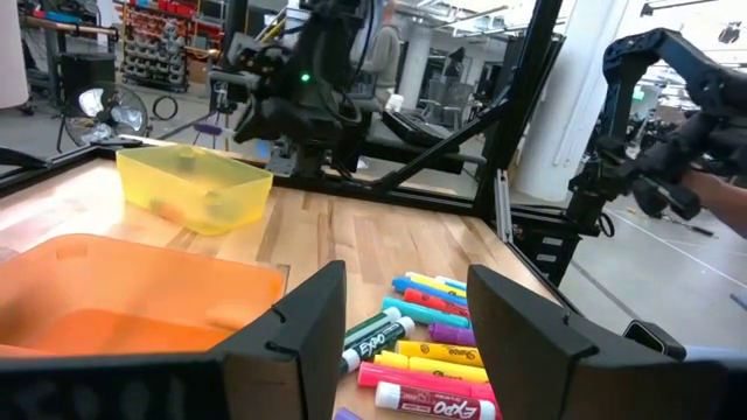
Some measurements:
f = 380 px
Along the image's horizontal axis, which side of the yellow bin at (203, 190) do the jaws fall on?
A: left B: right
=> B: right
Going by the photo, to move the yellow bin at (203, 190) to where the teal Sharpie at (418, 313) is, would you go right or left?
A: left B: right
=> B: right
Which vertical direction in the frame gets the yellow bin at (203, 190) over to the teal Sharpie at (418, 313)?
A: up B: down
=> B: down
